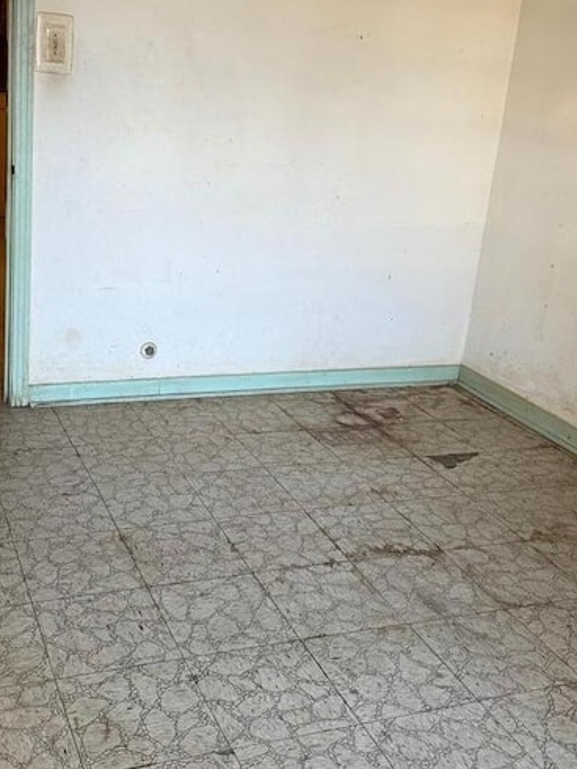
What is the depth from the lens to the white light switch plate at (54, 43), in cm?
311.7
